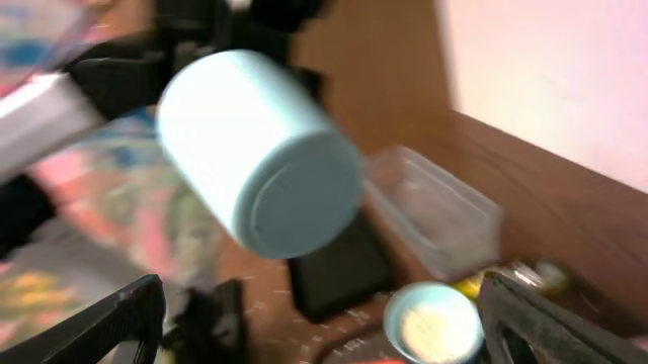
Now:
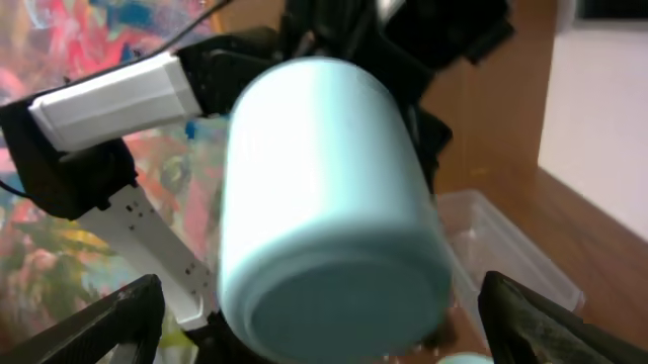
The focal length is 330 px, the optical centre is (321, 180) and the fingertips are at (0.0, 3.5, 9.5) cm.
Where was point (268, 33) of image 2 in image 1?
[140, 37]
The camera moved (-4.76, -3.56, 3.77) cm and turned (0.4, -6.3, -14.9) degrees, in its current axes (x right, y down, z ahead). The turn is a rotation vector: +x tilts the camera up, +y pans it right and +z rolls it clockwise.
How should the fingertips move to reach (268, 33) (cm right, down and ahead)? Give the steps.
Same point in image 1: (140, 37)
Lens distortion: small
Corrected for the turn = (140, 37) rotated by (-0.4, 6.3, 14.9) degrees = (224, 11)
Disparity in x = 224 - 268 = -44 px
Pixels from centre = 224 - 321 = -97 px
Depth = (focal length * move right - pixels from centre * move ahead) / disparity = (330 * (-4.76) - (-97) * 3.77) / (-44) = (-1570.8 - (-365.69)) / (-44) = -1205.11 / (-44) = 27.4 cm
Right of the camera = (x - centre x) * depth / focal length = (268 - 321) * 27.4 / 330 = -4.4 cm
Down from the camera = (y - centre y) * depth / focal length = (33 - 180) * 27.4 / 330 = -12.2 cm
From the fingertips = (right, down, depth) - fingertips = (-4.4, -12.2, 27.4) - (0.0, 3.5, 9.5) = (-4.4, -15.7, 17.9) cm
Between the fingers? no
